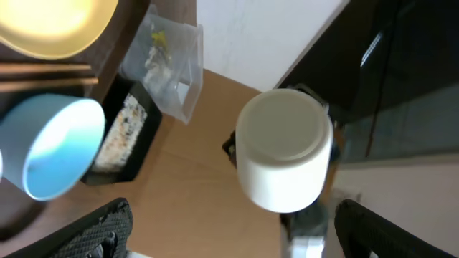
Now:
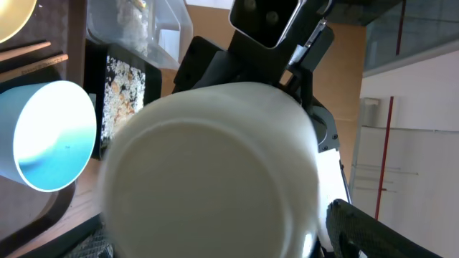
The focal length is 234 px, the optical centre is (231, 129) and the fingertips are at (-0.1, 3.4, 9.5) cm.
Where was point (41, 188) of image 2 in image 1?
[31, 193]
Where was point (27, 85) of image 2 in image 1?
[58, 94]
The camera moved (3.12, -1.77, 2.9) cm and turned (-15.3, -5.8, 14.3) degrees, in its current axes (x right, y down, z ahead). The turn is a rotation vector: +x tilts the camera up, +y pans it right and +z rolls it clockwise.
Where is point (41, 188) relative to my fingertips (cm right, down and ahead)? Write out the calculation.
Match in image 1: (31, 193)
Lens distortion: small
With the camera's turn undone = (31, 193) rotated by (15.3, 5.8, -14.3) degrees = (90, 166)
Shift in x = 90 − 41 = 49 px
Pixels from centre = 90 − 231 = -141 px
Depth = (focal length × move right − pixels from centre × move ahead) / shift = (234 × 3.12 − (-141) × 2.9) / 49 = (730.08 − (-408.9)) / 49 = 1138.98 / 49 = 23.2 cm
Right of the camera ≈ -19.1 cm
Down from the camera ≈ 6.0 cm
From the fingertips = (right, down, depth) − fingertips = (-19.1, 6.0, 23.2) − (-0.1, 3.4, 9.5) = (-19.0, 2.6, 13.7) cm
Would closing now pinch that exact spot? no
